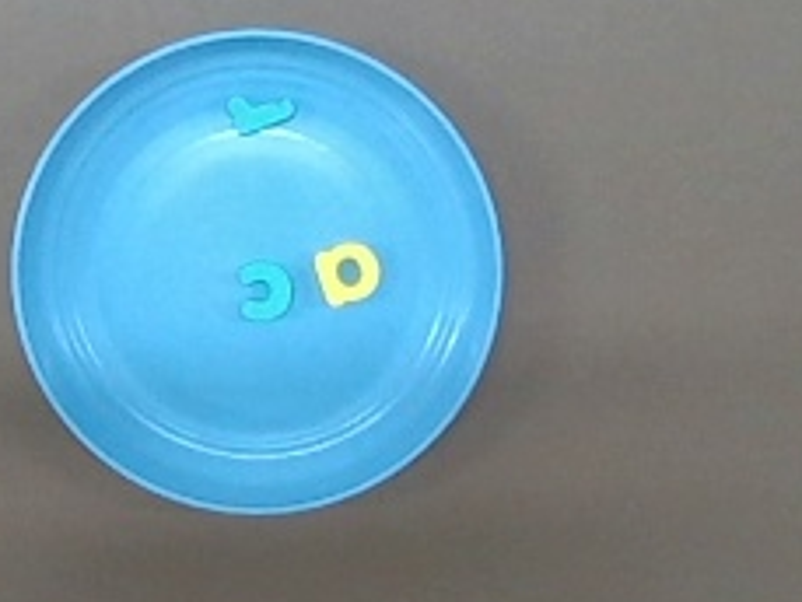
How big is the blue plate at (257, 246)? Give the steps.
Actual size ~ 19.8 cm
Edges: (12, 273), (502, 273)
Size in pixels = 502 - 12 = 490 px
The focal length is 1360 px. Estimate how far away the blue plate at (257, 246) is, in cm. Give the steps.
Distance = focal length * actual size / size in pixels = 1360 * 19.8 / 490 = 55.0 cm
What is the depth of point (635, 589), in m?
0.589
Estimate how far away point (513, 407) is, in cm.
57.8
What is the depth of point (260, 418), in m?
0.572
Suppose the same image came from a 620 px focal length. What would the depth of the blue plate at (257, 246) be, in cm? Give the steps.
Distance = focal length * actual size / size in pixels = 620 * 19.8 / 490 = 25.1 cm
